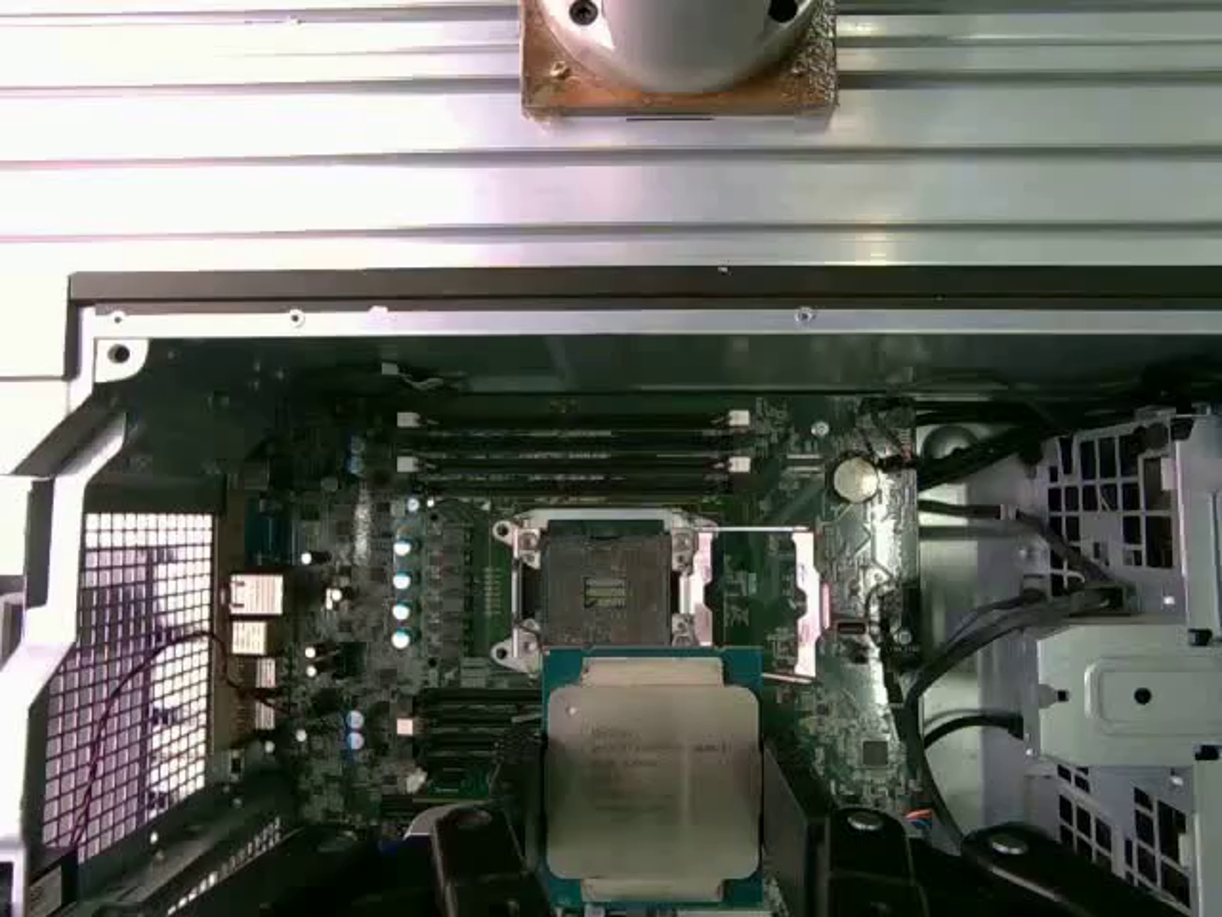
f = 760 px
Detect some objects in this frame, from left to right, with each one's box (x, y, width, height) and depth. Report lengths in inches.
- green computer motherboard: [248, 392, 672, 447]; 13.8 in
- black cable: [915, 399, 135, 29]; 14.3 in
- black cable: [916, 422, 144, 69]; 14.0 in
- black cable: [918, 499, 197, 84]; 13.4 in
- black cable: [924, 711, 99, 38]; 13.6 in

